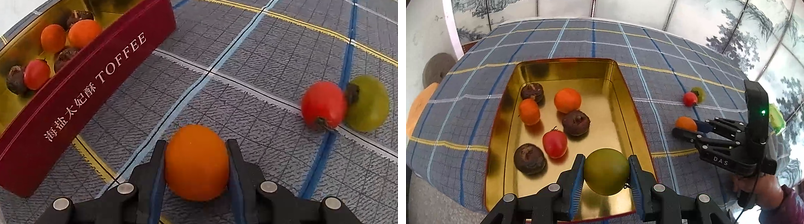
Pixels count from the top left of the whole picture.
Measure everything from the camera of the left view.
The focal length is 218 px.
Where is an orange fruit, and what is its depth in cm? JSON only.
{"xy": [197, 162], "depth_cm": 9.4}
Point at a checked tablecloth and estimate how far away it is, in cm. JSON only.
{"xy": [269, 48], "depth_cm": 18.2}
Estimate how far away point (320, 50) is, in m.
0.171
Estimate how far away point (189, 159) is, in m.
0.095
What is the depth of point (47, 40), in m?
0.215
